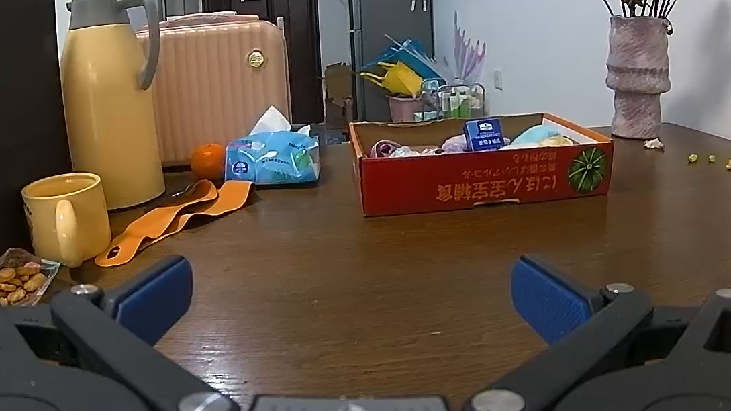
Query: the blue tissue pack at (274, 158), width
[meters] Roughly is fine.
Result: 0.13
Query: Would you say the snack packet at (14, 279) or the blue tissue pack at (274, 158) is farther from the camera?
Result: blue tissue pack
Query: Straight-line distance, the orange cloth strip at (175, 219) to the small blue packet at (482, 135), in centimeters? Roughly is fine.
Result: 44
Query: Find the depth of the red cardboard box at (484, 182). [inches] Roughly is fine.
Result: 23
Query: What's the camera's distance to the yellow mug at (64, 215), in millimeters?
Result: 422
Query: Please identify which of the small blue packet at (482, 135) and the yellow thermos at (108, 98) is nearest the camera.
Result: yellow thermos
